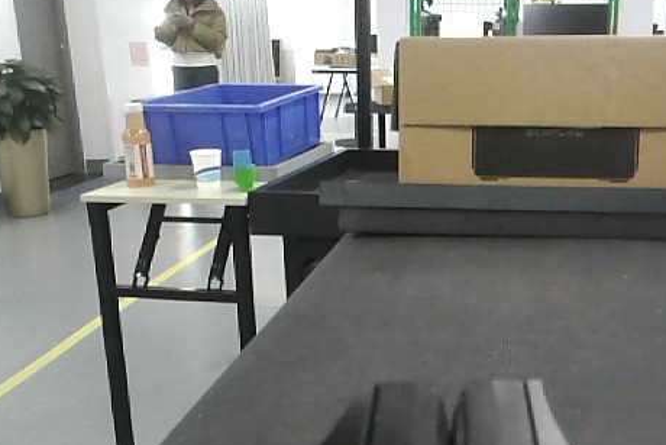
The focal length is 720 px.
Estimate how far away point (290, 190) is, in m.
1.68
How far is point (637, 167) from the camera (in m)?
1.05
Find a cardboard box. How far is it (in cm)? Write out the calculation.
Pixel: (506, 110)
Opposite edges: (559, 36), (559, 184)
Apparent span = 184 - 36 = 148 px
Physical span ≈ 21.3 cm
Depth = focal length × physical span / apparent span = 720 × 21.3 / 148 = 103.6 cm
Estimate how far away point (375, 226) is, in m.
1.09
